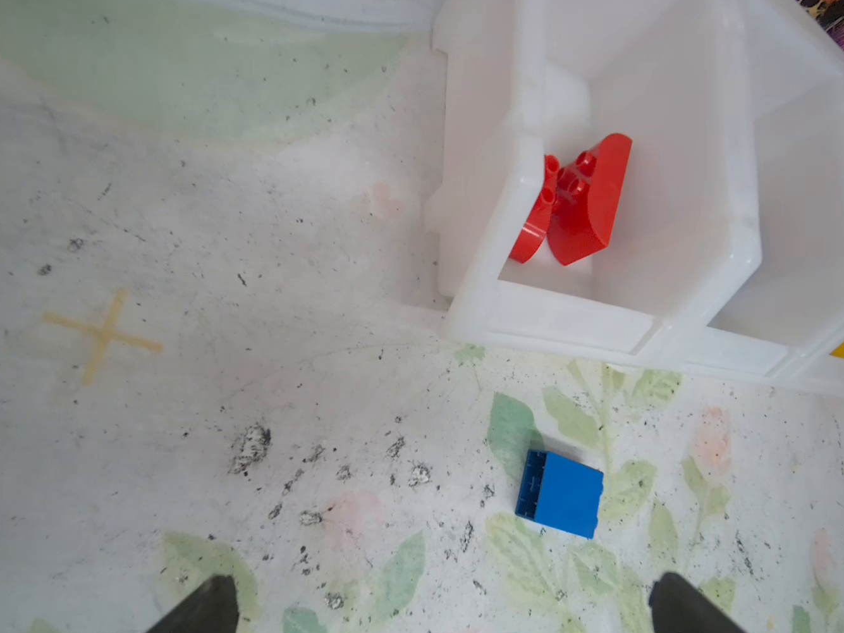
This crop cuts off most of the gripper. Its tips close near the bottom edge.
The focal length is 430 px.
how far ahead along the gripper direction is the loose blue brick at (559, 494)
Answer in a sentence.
Counting only the direction the gripper points, the loose blue brick at (559, 494) is ahead of the jaw tips by 8.9 centimeters.
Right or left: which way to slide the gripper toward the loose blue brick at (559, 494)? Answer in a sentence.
Relative to my fingers, the loose blue brick at (559, 494) is on my right.
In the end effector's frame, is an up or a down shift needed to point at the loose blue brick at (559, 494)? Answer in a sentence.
In the gripper's frame, the vertical direction toward the loose blue brick at (559, 494) is down.
